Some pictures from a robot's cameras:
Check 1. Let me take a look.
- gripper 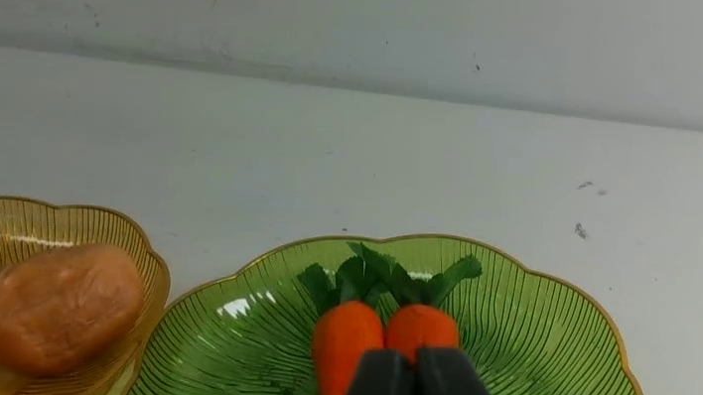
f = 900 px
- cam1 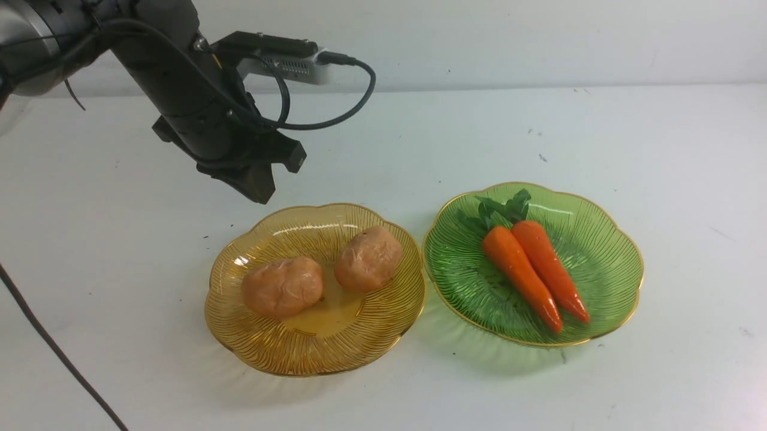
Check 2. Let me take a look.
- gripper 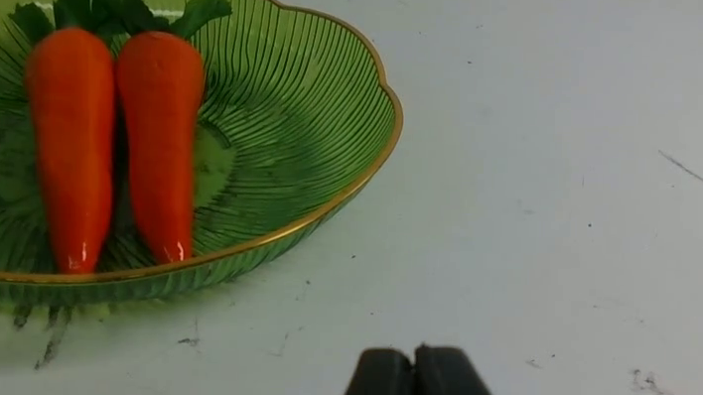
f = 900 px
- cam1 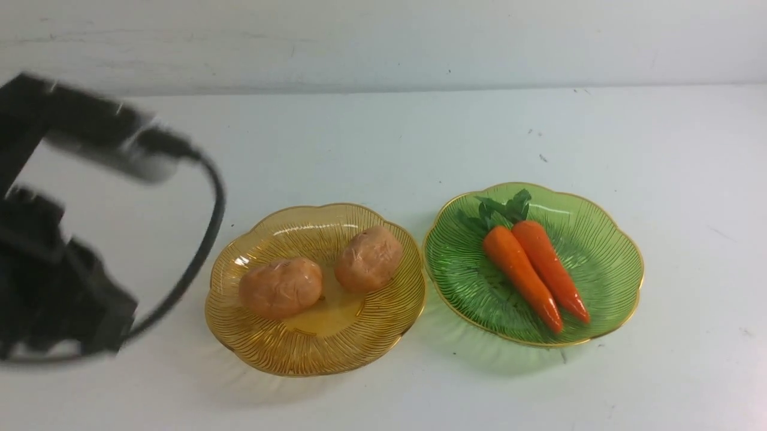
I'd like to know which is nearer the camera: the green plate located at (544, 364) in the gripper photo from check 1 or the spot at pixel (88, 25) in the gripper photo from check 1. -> The green plate located at (544, 364) in the gripper photo from check 1, it seems.
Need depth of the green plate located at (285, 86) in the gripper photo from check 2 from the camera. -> It's 46.2 cm away.
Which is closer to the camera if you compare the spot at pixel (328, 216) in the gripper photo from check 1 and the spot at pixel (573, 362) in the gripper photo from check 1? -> That's the spot at pixel (573, 362) in the gripper photo from check 1.
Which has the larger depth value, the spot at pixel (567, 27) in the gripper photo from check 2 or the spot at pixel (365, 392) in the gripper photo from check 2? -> The spot at pixel (567, 27) in the gripper photo from check 2 is the farther one.
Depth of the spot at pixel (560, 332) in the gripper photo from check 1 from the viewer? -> Its depth is about 49.6 cm.
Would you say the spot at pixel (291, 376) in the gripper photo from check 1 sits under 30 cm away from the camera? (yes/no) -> no
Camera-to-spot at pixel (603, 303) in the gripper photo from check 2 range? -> 35.9 cm or so.
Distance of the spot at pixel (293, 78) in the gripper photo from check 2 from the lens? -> Estimated at 46.3 cm.
